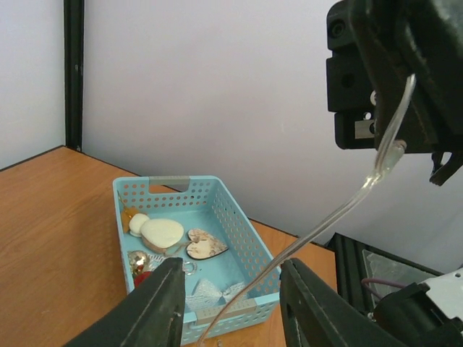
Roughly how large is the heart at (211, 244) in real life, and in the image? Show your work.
True span ≈ 6.9 cm
Endpoints: (189, 244), (225, 244)
Apparent span = 225 - 189 = 36 px
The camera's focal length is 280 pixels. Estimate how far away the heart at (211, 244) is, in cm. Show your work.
Distance = focal length × true span / apparent span = 280 × 6.9 / 36 = 53.7 cm
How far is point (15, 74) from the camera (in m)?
0.558
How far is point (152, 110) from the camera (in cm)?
68.2
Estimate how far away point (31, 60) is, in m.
0.580
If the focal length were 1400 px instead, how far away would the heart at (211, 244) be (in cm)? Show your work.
Distance = focal length × true span / apparent span = 1400 × 6.9 / 36 = 268.3 cm
